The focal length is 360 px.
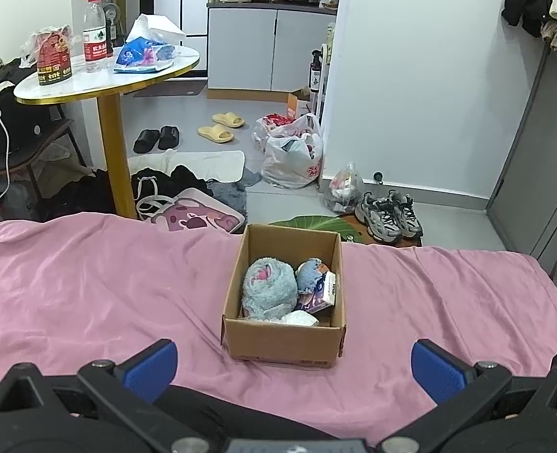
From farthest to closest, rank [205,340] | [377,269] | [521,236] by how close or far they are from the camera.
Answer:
[521,236] > [377,269] > [205,340]

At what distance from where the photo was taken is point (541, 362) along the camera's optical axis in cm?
47.5

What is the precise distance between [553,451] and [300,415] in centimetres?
43.6

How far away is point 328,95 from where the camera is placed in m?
1.545

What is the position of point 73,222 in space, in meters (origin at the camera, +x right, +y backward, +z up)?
(-0.436, -0.677, 0.017)

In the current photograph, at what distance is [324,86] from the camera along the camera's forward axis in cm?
163.2

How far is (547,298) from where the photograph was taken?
586 mm

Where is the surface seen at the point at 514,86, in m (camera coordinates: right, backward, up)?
(1.061, -1.293, 0.673)

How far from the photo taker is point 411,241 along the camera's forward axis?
4.759 feet

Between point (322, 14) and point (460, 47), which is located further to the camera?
point (322, 14)

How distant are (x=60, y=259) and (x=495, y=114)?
1.738 m

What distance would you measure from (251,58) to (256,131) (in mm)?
882

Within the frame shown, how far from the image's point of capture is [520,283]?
62.6 cm

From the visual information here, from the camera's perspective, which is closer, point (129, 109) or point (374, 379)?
point (374, 379)

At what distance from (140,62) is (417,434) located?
931mm

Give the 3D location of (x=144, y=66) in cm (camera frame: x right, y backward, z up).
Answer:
(-33.2, -78.5, 40.1)

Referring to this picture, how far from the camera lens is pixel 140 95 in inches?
107.79

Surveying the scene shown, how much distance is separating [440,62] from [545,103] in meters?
0.522

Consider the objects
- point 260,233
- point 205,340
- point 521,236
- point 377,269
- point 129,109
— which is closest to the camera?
point 205,340

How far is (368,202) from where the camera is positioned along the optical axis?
58.88 inches

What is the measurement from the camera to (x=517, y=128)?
1.415 meters

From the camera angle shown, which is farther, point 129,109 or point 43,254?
point 129,109

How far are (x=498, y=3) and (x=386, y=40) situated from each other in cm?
54.8
